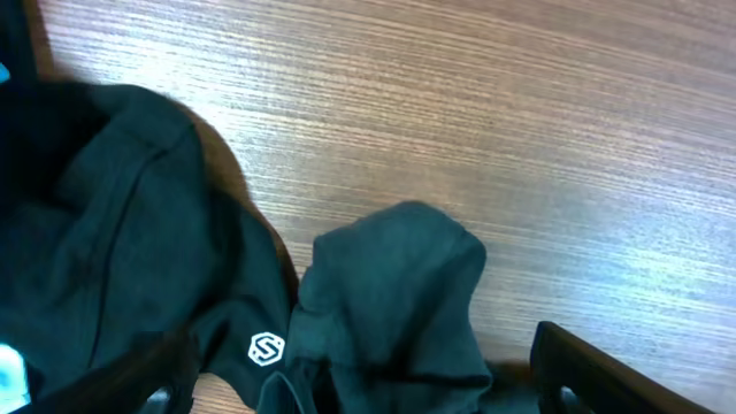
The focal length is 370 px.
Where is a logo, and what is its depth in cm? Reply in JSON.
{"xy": [267, 344], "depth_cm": 19.2}
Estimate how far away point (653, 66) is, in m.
0.215
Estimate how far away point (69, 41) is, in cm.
19.3
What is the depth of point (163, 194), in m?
0.167
